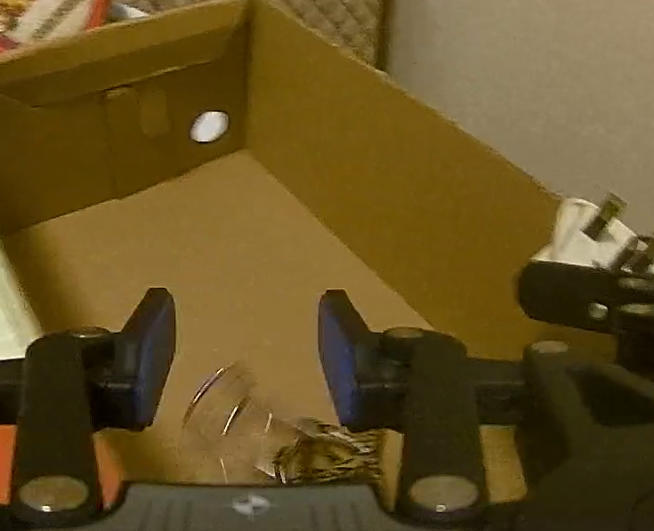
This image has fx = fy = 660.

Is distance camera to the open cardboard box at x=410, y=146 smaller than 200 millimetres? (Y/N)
N
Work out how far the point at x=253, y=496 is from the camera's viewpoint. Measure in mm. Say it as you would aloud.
Sixty-six millimetres
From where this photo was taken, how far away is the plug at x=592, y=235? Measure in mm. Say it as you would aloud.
Two hundred seventeen millimetres
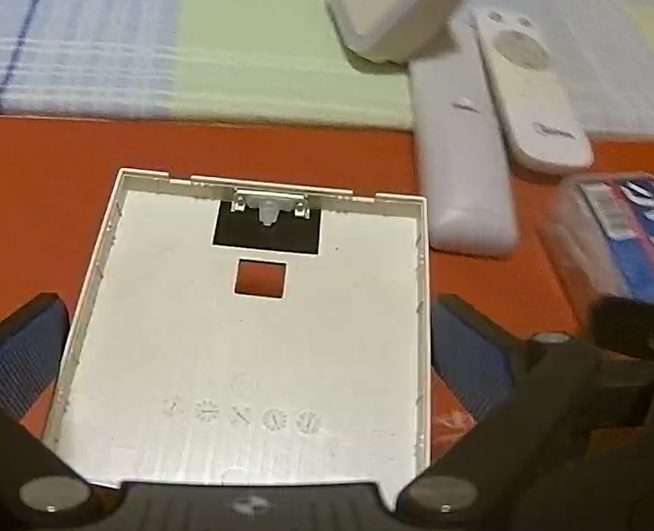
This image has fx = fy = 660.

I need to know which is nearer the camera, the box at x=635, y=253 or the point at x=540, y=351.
The point at x=540, y=351
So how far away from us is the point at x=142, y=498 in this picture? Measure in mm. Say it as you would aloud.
Sixty-four millimetres
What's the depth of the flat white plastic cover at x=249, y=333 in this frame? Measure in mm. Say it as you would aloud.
One hundred fifty-seven millimetres
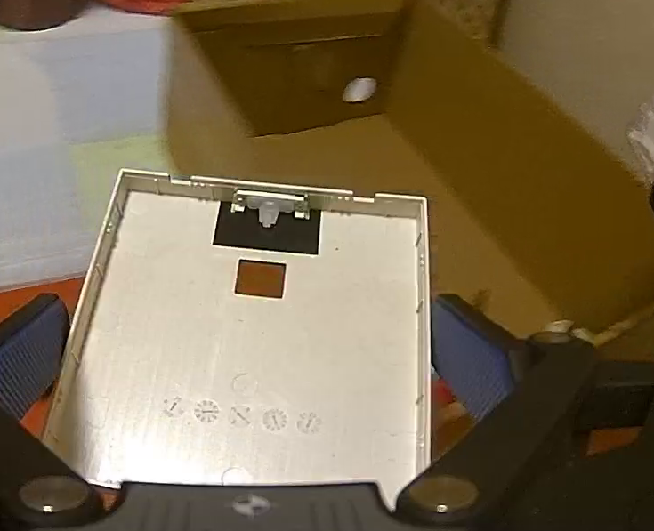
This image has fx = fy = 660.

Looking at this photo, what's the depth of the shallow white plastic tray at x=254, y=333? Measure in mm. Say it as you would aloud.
One hundred fifty-six millimetres
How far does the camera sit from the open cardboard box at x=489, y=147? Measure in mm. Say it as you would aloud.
Four hundred ninety-two millimetres
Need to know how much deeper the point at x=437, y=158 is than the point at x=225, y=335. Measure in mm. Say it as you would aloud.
Three hundred ninety-eight millimetres
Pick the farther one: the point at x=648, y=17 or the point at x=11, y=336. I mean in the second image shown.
The point at x=648, y=17
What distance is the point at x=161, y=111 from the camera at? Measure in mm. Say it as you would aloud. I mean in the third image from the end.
Four hundred eleven millimetres
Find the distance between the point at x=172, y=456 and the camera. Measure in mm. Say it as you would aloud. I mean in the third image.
One hundred thirty-eight millimetres
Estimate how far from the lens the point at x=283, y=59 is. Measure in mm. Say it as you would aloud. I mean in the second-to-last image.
Two hundred ninety-seven millimetres
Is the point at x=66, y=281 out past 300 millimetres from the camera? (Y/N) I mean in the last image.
Y
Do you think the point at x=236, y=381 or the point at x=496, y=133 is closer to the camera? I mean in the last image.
The point at x=236, y=381
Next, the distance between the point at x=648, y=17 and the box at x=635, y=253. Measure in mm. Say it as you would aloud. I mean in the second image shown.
Two hundred seventy millimetres
